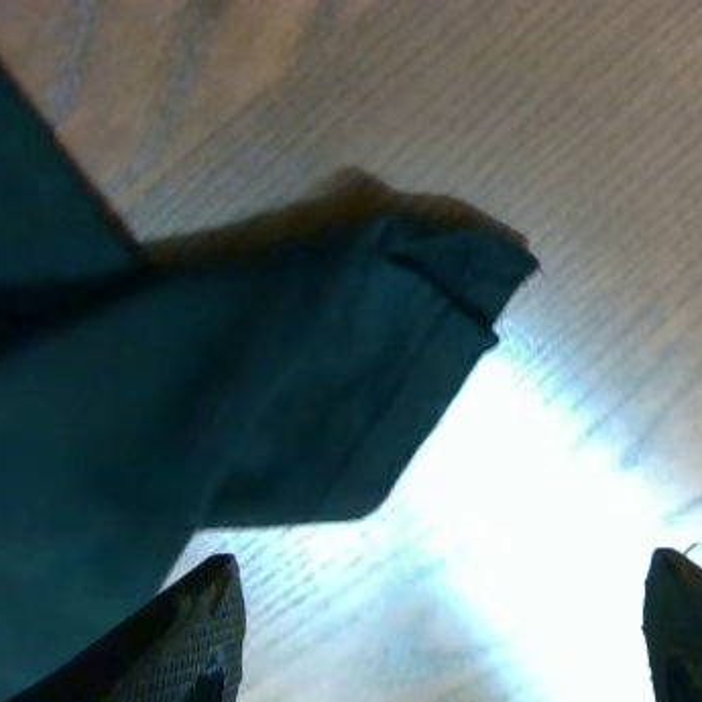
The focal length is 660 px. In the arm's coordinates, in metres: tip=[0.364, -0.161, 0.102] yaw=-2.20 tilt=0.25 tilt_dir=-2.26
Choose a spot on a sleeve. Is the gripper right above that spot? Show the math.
Sleeve: pixel (385, 348)
Going straight down, the gripper lands at: (347, 322)
Gap right in the image ≈ 0.011 m
Gap up in the image ≈ -0.010 m
Image right, in the arm's axes = (cos(yaw), sin(yaw)) = (cos(-2.20), sin(-2.20)) = (-0.589, -0.808)
Image up, in the arm's axes = (-sin(yaw), cos(yaw)) = (0.808, -0.589)
Move = gap right × image right + gap up × image up = 0.011 × (-0.589, -0.808) + (-0.010) × (0.808, -0.589) = (-0.015, -0.003) m
Goal = tip + move = (0.364, -0.161) + (-0.015, -0.003) = (0.349, -0.164) m
Length of the move = √((-0.015)² + (-0.003)²) = 0.015 m
Lined up (within 0.02 m)? 0.015 < 0.02, so yes
